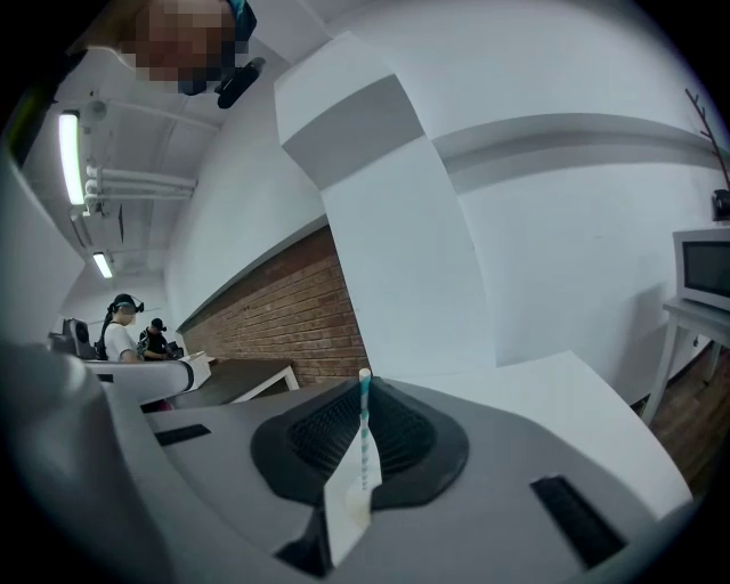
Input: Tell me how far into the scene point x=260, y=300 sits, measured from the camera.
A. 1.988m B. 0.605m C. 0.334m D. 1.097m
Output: D.
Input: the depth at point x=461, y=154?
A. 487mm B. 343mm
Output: A.
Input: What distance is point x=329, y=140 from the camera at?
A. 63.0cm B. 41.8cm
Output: B.
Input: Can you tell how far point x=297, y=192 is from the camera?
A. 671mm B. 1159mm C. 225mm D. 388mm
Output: A.
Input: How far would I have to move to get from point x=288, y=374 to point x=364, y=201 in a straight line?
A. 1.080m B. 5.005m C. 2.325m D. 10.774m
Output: A.
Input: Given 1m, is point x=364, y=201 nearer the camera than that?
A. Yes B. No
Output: A.
